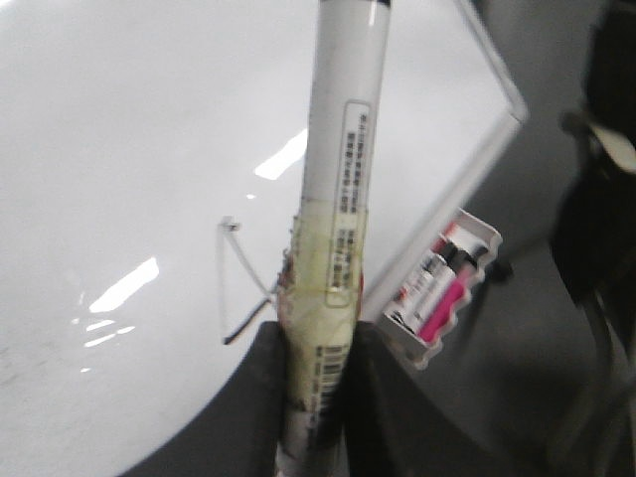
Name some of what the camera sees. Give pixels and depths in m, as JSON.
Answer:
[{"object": "white taped marker", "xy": [343, 149], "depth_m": 0.097}, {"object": "whiteboard", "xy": [120, 149], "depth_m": 0.239}]

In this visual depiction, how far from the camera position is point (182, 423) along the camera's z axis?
23.9cm

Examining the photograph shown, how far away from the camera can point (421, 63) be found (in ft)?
1.352

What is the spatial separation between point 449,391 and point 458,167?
1009mm

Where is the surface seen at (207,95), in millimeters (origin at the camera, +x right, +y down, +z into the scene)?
(-62, -68, 274)

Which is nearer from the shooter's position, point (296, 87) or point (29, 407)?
point (29, 407)

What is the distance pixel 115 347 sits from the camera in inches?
8.89

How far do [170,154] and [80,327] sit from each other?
94 millimetres

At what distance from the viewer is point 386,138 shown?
1.206ft

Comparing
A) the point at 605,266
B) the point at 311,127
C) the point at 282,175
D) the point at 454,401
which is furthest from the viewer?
the point at 454,401

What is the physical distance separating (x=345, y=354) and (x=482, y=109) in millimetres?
417

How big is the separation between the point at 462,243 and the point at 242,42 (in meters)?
0.407

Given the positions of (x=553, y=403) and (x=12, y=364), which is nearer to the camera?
(x=12, y=364)

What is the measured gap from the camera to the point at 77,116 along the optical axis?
229 mm

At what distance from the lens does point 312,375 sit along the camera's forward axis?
0.101 metres

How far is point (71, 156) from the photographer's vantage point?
0.736 feet

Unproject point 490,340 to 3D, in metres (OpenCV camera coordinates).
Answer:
(0.488, 0.346, 1.401)

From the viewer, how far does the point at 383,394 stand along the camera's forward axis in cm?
8.2
